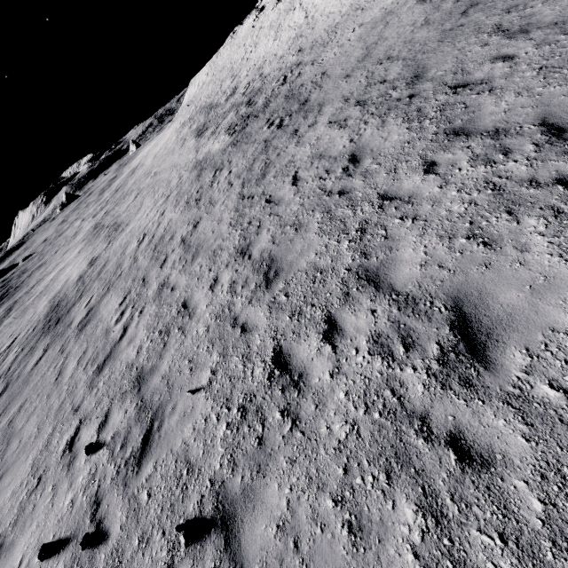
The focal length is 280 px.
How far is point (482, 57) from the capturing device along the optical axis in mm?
7594

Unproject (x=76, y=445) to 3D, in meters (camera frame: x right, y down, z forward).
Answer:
(-4.82, 3.77, 6.61)

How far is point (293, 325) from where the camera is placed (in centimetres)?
528

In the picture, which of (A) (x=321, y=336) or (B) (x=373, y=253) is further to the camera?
(B) (x=373, y=253)

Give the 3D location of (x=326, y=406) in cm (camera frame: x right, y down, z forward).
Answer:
(59, 173, 400)

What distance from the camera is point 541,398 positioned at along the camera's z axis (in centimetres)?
288

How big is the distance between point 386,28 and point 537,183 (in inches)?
579

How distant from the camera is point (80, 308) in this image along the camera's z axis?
43.3 ft

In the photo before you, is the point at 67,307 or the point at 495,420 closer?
the point at 495,420

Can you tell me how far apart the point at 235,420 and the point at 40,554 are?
432 centimetres

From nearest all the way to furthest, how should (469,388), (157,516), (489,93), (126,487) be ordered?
(469,388) → (157,516) → (126,487) → (489,93)

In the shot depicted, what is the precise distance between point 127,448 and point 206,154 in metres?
17.7

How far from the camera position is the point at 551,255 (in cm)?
366

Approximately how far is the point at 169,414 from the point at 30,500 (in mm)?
4051

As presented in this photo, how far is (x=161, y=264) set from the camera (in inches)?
425

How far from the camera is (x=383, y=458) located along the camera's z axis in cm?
327

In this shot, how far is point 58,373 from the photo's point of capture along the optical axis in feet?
32.4

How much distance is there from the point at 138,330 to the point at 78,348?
11.9 ft

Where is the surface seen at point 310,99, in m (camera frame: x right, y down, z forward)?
(1.25, -8.76, 13.51)

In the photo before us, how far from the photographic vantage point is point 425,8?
12797 mm

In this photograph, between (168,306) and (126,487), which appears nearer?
(126,487)

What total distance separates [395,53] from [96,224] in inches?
1224

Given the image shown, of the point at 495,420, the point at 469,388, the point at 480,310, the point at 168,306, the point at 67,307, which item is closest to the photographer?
the point at 495,420
